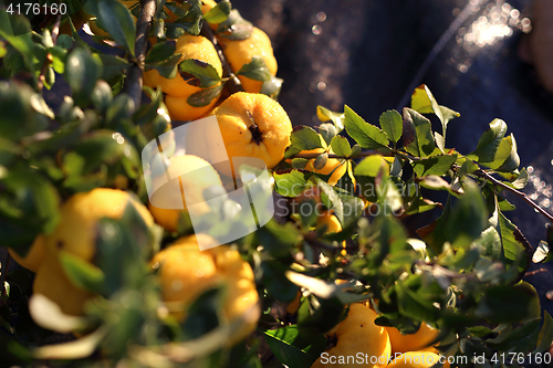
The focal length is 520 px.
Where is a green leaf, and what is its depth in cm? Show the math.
Position in the image: (511, 240)
Opposite edges: (494, 197), (523, 271)
Size in pixels = sqrt((523 - 494)^2 + (271 - 197)^2) = 79 px
Physical size ≈ 4.4 cm
Distance from the camera = focal length * physical size / size in pixels = 520 * 4.4 / 79 = 29.0 cm
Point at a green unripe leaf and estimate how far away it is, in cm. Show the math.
Position in the image: (364, 130)
Opposite edges: (344, 115), (386, 146)
Size in pixels = sqrt((386 - 344)^2 + (146 - 115)^2) = 52 px
Physical size ≈ 3.0 cm
Distance from the camera = focal length * physical size / size in pixels = 520 * 3.0 / 52 = 30.0 cm
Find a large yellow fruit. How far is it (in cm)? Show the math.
Position in the image: (205, 276)
Opposite edges: (159, 252), (258, 309)
Size in pixels = sqrt((258 - 159)^2 + (309 - 252)^2) = 114 px
Physical size ≈ 4.6 cm
Distance from the camera = focal length * physical size / size in pixels = 520 * 4.6 / 114 = 21.0 cm
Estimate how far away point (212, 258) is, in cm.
21.6
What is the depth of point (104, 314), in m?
0.174
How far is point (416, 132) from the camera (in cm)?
28.5
